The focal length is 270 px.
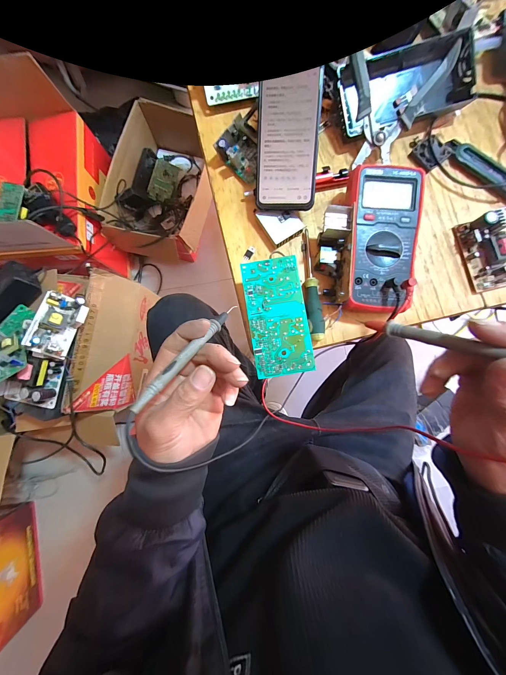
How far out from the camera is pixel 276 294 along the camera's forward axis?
0.34 m

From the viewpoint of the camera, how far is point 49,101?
0.67 meters

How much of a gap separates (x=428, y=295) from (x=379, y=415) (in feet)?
0.85

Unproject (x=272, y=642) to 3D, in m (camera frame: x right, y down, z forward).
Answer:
(0.014, 0.217, 0.192)

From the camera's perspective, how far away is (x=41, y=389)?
21.06 inches

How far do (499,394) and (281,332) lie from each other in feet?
0.69

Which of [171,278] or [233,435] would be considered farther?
[171,278]

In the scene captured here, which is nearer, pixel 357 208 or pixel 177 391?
pixel 177 391

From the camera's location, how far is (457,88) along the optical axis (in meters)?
0.37

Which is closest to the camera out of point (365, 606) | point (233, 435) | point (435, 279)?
point (365, 606)

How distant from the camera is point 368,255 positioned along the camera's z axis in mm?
342

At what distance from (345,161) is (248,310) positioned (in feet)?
0.88

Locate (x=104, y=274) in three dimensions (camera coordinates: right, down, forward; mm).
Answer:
(-320, -136, 585)

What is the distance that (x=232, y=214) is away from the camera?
0.39 m

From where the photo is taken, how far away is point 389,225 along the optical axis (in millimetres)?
338

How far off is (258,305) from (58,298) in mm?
430

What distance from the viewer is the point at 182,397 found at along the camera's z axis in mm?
224

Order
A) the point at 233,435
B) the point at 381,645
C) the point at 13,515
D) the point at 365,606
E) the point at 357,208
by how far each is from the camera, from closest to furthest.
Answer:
1. the point at 381,645
2. the point at 365,606
3. the point at 357,208
4. the point at 233,435
5. the point at 13,515

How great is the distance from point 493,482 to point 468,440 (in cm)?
3.4

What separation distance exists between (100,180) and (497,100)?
2.999ft

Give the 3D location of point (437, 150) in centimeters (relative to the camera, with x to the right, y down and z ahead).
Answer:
(25.9, -26.4, 38.1)

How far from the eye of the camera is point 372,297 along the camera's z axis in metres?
0.34
